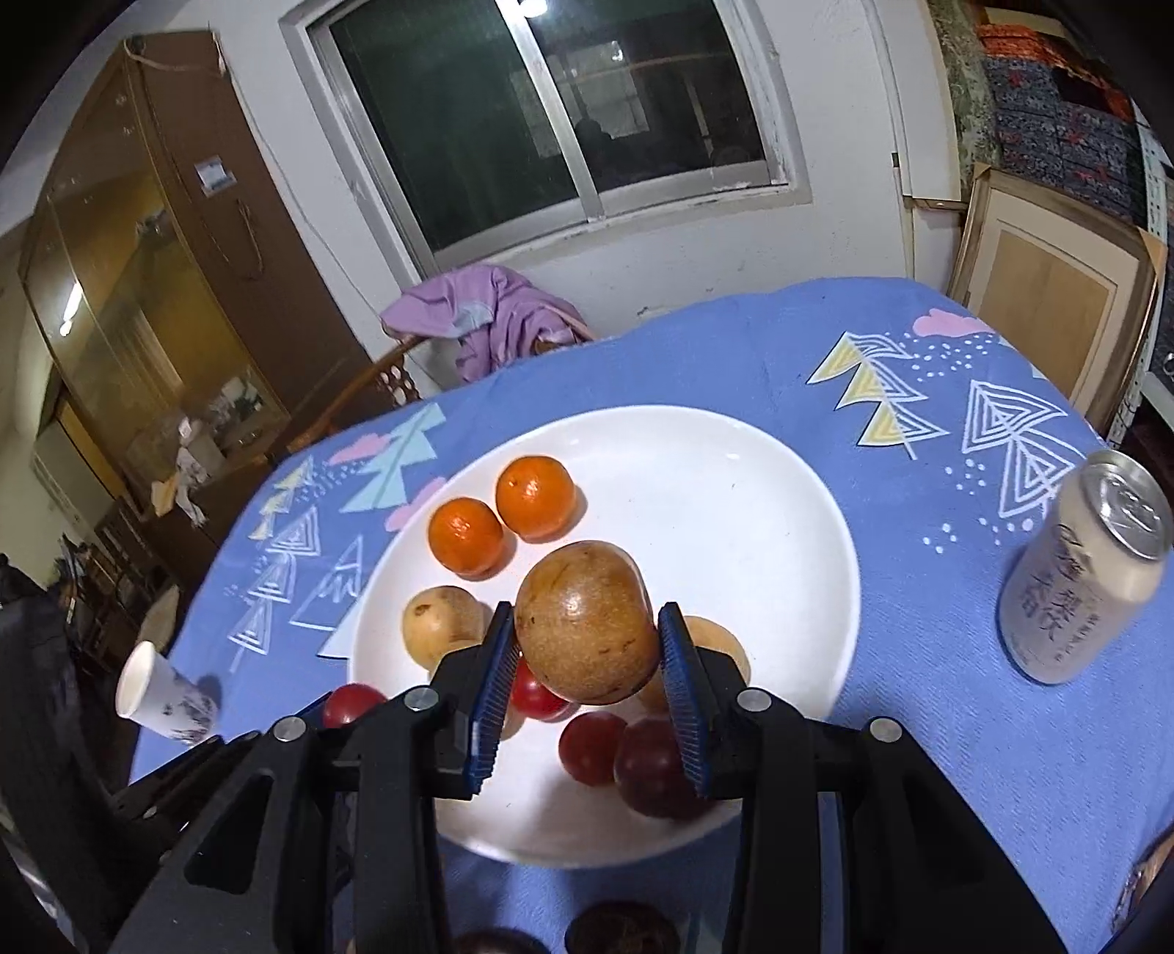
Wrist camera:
Question: What is the distance between the plate @ x=733, y=514 and the brown round fruit @ x=587, y=622, measured point to point?
Answer: 6.0 in.

Question: How wide does the hand have to open to take the brown round fruit @ x=587, y=622?
Answer: 1.4 in.

Question: What's the camera depth reading for the brown round fruit @ x=587, y=622?
Answer: 4.0 in.

